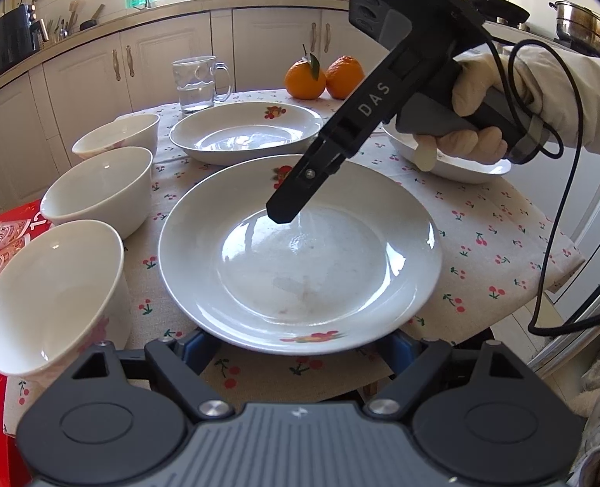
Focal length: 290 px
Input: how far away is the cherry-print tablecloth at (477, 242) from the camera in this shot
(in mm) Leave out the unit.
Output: 220
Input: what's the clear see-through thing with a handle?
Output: a glass mug
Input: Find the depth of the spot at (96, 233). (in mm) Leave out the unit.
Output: 143
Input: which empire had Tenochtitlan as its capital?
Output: the Aztec Empire
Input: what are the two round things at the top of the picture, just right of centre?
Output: oranges
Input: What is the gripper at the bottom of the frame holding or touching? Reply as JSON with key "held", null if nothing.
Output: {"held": "white plate"}
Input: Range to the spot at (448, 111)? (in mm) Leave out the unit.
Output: 153
